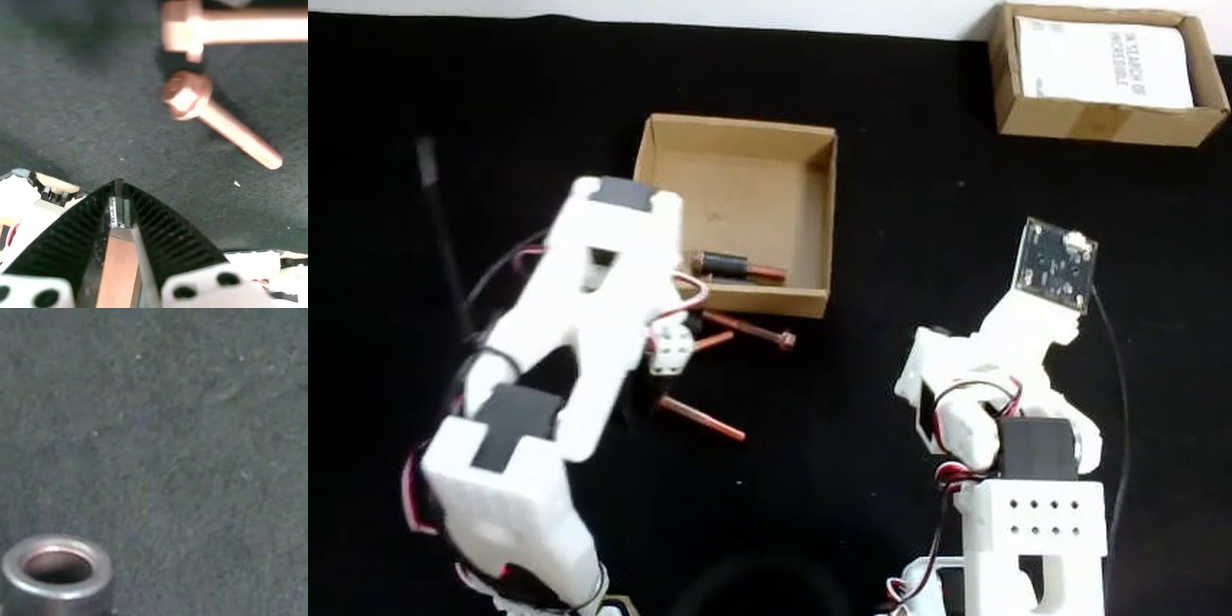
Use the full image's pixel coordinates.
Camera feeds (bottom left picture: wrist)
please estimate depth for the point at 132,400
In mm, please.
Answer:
The camera is separated from the point at 132,400 by 235 mm.
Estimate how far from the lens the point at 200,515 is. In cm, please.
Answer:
The distance between the lens and the point at 200,515 is 22.3 cm.
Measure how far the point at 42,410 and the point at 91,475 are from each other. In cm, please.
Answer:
The distance from the point at 42,410 to the point at 91,475 is 2.9 cm.
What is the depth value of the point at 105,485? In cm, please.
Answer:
Looking through the camera, the point at 105,485 is about 22.9 cm away.
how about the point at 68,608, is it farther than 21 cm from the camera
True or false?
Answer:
false
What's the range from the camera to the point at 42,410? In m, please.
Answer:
Seen from the camera, the point at 42,410 lies at a depth of 0.238 m.
